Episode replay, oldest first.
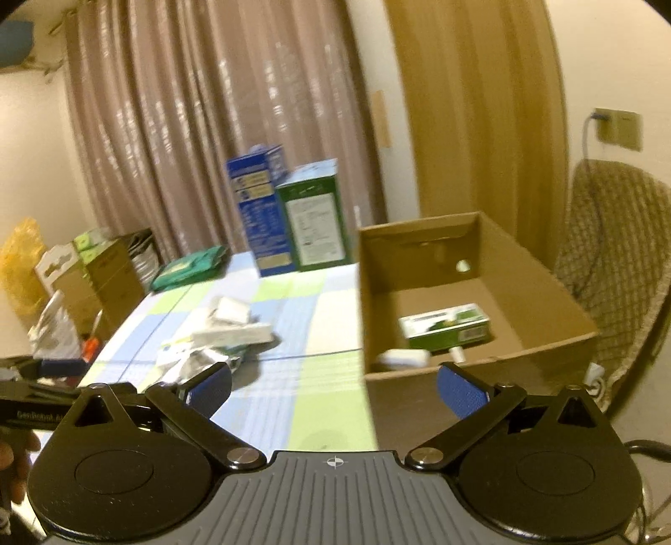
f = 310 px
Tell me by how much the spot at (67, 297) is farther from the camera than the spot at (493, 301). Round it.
About 56 cm further away.
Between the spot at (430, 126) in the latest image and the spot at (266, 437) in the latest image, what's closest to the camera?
The spot at (266, 437) in the latest image is closest.
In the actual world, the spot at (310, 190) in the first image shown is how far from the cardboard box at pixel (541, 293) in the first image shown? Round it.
Best guess: 46 cm.
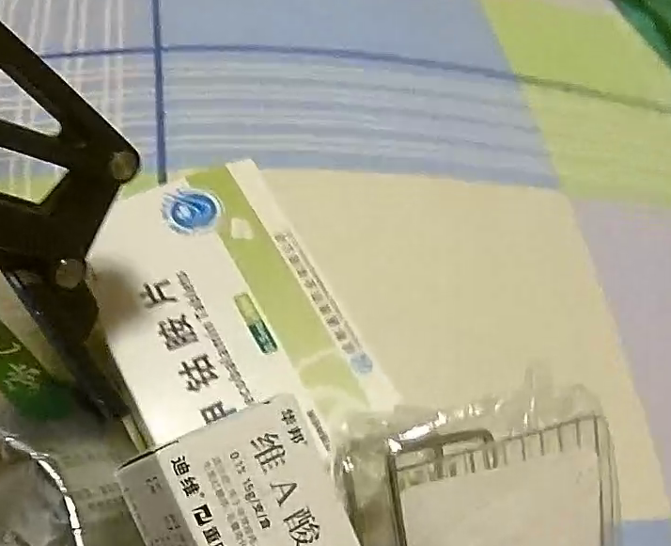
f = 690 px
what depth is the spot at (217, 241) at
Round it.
23 cm from the camera.
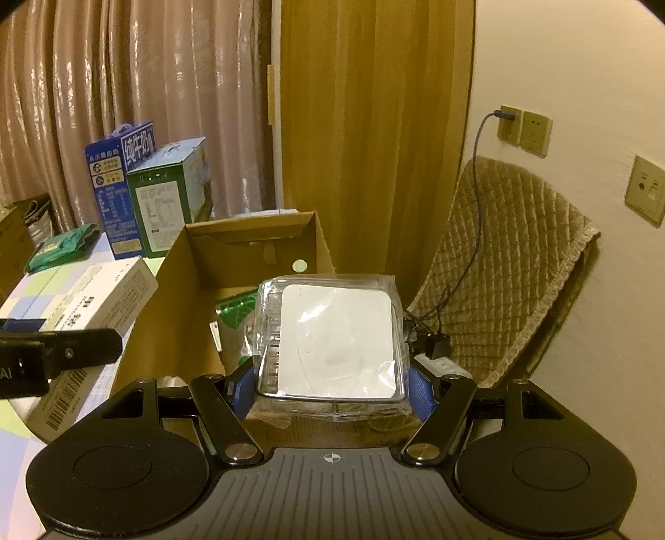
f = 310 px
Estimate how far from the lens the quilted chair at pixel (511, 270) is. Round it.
56 cm or so.
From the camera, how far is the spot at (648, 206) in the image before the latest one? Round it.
About 30 cm from the camera.
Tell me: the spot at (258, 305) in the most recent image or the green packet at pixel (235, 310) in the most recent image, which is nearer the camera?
The spot at (258, 305) in the most recent image, I think.
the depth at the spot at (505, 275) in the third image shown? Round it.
I'd say 58 cm.
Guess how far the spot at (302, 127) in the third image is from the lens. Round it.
About 66 cm.
